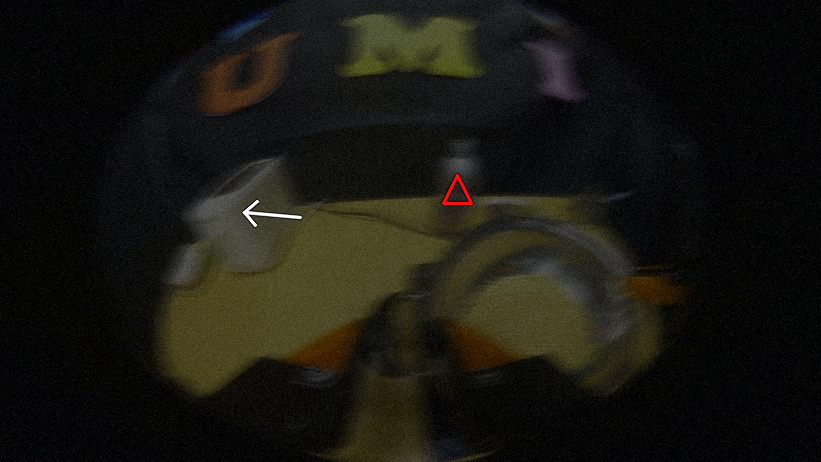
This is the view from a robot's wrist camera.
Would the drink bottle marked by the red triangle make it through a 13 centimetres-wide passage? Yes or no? yes
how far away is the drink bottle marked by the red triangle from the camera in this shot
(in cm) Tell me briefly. Close to 29.4 centimetres.
